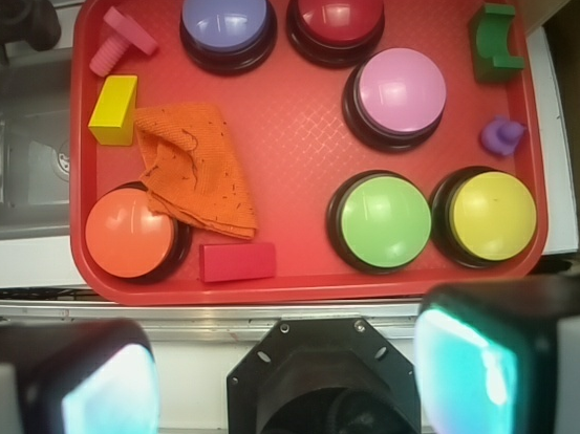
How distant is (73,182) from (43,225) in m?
0.06

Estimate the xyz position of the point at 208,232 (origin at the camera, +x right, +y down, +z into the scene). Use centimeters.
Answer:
(-6.8, 1.3, 28.7)

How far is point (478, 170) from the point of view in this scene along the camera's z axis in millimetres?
284

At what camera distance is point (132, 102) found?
29.2cm

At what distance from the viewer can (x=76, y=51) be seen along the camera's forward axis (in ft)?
0.95

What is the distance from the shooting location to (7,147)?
0.31 meters

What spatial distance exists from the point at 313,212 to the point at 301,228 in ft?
0.05

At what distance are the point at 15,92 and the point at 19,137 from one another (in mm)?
46

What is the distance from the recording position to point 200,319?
285mm

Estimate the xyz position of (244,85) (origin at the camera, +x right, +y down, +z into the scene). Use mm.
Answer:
(-40, -116, 303)

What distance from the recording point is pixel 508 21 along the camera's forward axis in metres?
0.29

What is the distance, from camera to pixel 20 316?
0.945 ft

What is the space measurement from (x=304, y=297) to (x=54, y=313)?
0.714ft

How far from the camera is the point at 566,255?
12.27 inches

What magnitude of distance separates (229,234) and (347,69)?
0.583ft

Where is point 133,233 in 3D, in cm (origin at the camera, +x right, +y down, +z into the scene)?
(-11.9, 1.2, 26.1)

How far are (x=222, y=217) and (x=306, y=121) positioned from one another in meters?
0.11

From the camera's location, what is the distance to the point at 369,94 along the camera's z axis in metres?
0.27
